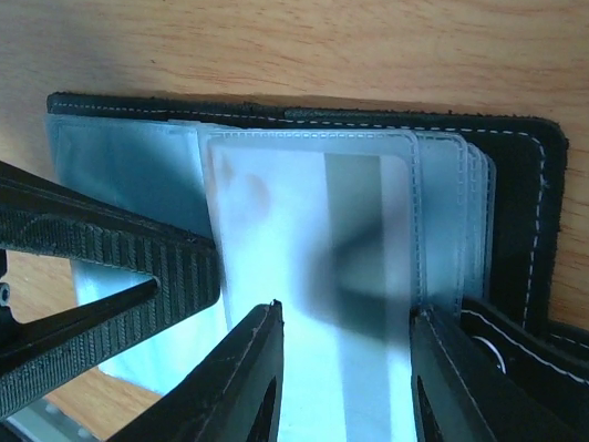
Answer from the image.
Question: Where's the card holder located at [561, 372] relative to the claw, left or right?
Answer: To grasp the card holder located at [561, 372], the jaws have to slide right.

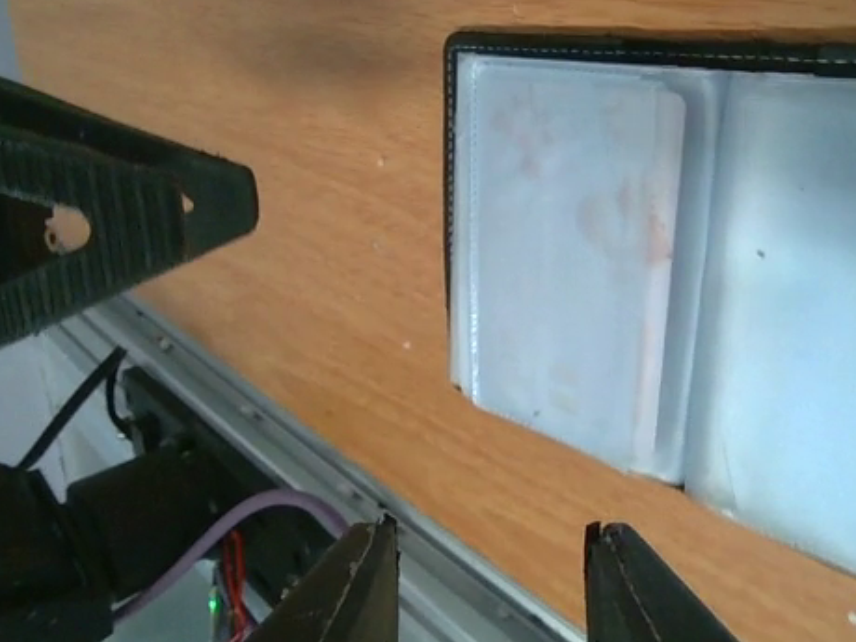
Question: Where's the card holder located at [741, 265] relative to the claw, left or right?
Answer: To grasp the card holder located at [741, 265], the jaws have to slide right.

